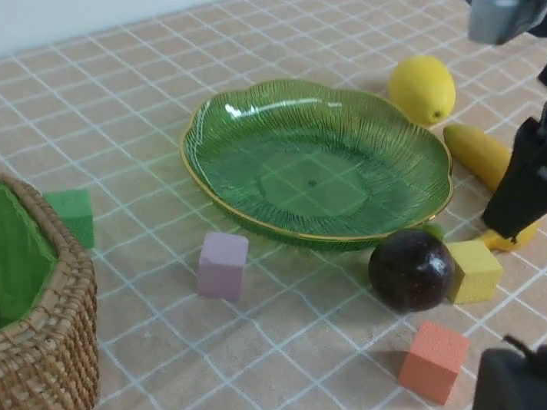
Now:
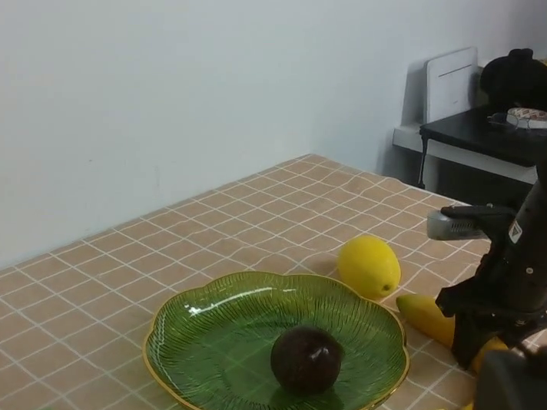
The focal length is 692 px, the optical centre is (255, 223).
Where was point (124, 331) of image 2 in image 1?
[160, 126]
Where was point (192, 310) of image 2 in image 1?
[232, 113]
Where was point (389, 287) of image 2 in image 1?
[440, 114]
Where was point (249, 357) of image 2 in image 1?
[287, 167]
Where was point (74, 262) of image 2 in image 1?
[112, 49]
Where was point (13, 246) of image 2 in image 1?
[49, 23]
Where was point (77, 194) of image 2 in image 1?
out of view
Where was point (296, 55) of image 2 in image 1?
out of view
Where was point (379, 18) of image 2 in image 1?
out of view
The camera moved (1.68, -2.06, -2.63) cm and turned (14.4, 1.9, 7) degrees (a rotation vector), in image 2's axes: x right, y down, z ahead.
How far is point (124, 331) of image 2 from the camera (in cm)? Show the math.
Same point in image 1: (160, 126)
Lens distortion: small
With the camera's turn undone = (160, 126) rotated by (-14.4, -1.9, -7) degrees = (136, 314)
Disparity in y = 314 - 331 = -17 px
Pixels from centre = 314 - 223 = 91 px
Depth = (focal length · move down - pixels from centre · move ahead) / disparity = (692 · (-2.06) - 91 · (-2.63)) / (-17) = (-1425.52 - (-239.33)) / (-17) = -1186.19 / (-17) = 69.8 cm
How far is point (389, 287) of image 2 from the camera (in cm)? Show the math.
Same point in image 1: (440, 114)
Lens distortion: small
With the camera's turn undone = (440, 114) rotated by (-14.4, -1.9, -7) degrees = (410, 269)
Disparity in x = 410 - 389 = 21 px
Pixels from centre = 410 - 255 = 155 px
Depth = (focal length · move right - pixels from centre · move ahead) / disparity = (692 · 1.68 - 155 · (-2.63)) / 21 = (1162.56 - (-407.65)) / 21 = 1570.21 / 21 = 74.8 cm
